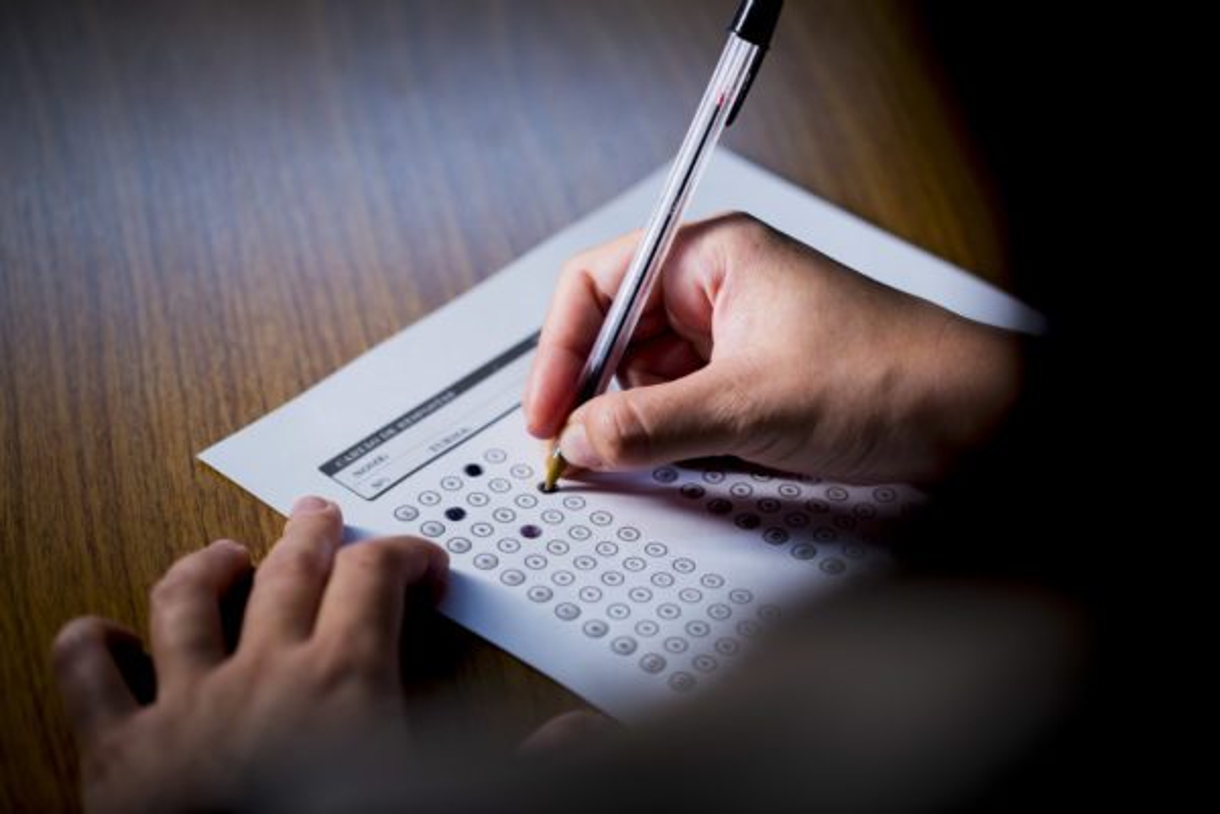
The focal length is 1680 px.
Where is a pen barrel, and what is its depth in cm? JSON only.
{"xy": [667, 216], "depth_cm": 38.5}
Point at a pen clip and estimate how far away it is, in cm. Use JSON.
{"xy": [747, 86], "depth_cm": 38.6}
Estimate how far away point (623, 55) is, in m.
0.485
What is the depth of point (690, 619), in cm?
35.1
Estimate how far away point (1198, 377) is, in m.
0.341
